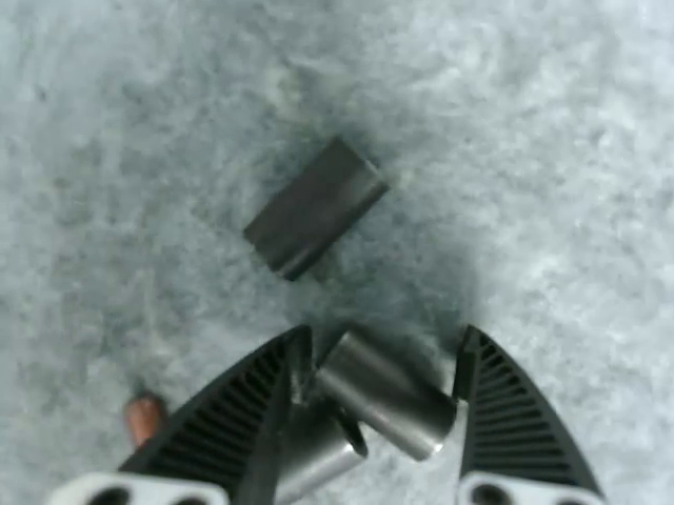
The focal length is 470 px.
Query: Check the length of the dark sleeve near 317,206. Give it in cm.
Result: 3.2
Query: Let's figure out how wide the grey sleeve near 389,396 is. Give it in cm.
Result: 1.5
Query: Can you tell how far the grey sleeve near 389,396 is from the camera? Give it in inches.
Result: 4.2
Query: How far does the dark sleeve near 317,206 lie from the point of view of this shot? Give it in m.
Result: 0.106
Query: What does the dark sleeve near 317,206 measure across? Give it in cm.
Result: 1.6
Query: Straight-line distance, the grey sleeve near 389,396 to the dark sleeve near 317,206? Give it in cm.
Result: 4.5
